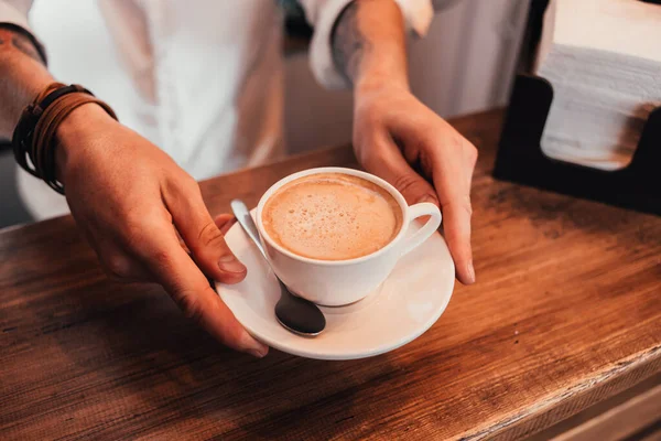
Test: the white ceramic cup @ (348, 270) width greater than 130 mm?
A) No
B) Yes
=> A)
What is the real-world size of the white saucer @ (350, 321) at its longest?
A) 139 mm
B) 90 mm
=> A)
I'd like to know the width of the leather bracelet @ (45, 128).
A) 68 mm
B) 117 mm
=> A)
